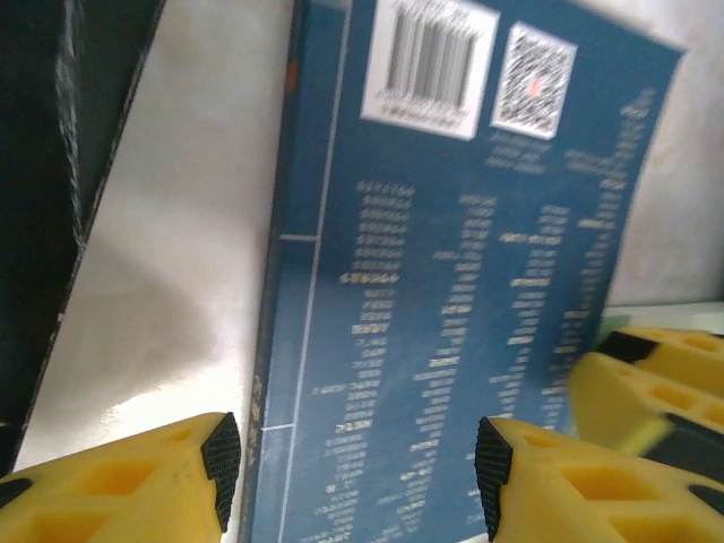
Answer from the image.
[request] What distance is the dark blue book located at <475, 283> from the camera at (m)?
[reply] 0.131 m.
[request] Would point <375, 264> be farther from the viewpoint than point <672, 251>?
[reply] No.
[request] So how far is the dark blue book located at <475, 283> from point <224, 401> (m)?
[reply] 0.077 m.
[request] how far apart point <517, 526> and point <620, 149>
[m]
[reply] 0.128 m.
